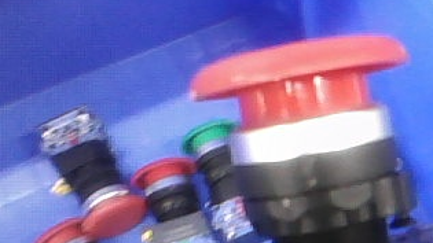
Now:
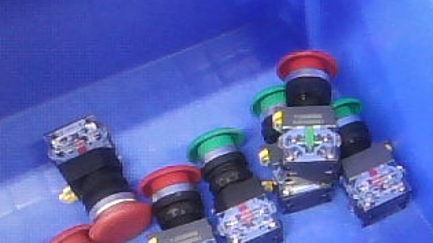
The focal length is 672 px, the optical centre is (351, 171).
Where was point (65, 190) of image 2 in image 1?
[58, 182]
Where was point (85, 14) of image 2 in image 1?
[78, 4]
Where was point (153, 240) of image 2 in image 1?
[147, 234]
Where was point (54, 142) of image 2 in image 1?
[46, 133]
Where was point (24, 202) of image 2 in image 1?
[17, 194]
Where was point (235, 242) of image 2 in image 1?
[231, 235]
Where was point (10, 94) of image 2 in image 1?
[2, 85]
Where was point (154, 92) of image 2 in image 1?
[149, 83]
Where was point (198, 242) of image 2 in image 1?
[193, 235]
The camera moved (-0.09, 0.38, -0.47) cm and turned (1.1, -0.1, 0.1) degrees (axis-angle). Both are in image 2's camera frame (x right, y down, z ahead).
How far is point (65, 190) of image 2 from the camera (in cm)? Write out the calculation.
In image 1: (58, 182)
Lens distortion: small
With the camera's turn undone = (58, 182) rotated by (-1.1, 0.1, -0.1) degrees = (59, 195)
Disparity in x = 59 - 65 = -6 px, too small to triangulate
Depth ≈ 41.9 cm
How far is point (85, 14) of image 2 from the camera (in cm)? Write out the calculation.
In image 1: (78, 4)
Lens distortion: small
With the camera's turn undone = (78, 4) rotated by (-1.1, 0.1, -0.1) degrees = (80, 18)
Disparity in x = 80 - 85 = -5 px, too small to triangulate
Depth ≈ 41.1 cm
